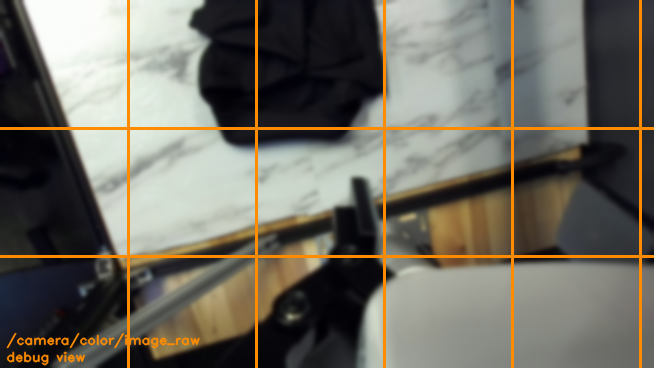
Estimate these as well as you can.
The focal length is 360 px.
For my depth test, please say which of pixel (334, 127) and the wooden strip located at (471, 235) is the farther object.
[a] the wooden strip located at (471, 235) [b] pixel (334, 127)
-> [a] the wooden strip located at (471, 235)
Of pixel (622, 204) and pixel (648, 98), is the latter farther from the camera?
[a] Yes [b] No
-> [a] Yes
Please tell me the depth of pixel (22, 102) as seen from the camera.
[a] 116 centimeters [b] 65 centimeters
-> [a] 116 centimeters
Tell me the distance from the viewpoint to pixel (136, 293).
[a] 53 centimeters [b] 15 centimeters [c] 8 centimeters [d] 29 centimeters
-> [a] 53 centimeters
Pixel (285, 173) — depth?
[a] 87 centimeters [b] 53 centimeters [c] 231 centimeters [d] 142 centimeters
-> [b] 53 centimeters
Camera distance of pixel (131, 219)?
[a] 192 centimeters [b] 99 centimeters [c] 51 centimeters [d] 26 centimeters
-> [c] 51 centimeters
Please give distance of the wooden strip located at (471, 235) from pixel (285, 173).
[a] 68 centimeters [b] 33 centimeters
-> [b] 33 centimeters
